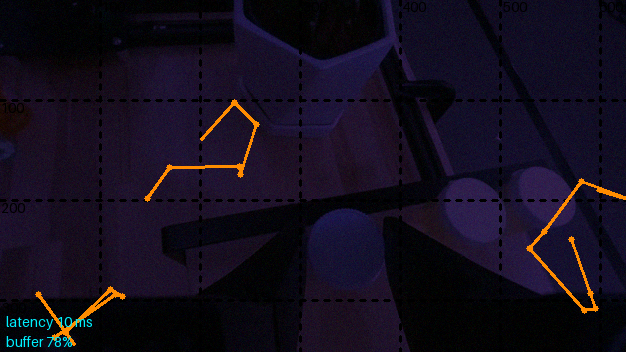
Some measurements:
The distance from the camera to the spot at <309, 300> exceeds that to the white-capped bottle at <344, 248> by 5.7 cm.
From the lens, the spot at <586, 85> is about 175.1 cm away.
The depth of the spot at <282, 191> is 33.3 cm.
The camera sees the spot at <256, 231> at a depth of 13.3 cm.
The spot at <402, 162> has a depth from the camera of 37.2 cm.
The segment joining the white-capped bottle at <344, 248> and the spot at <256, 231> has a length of 4.8 cm.
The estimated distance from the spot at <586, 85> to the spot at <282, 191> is 214.4 cm.
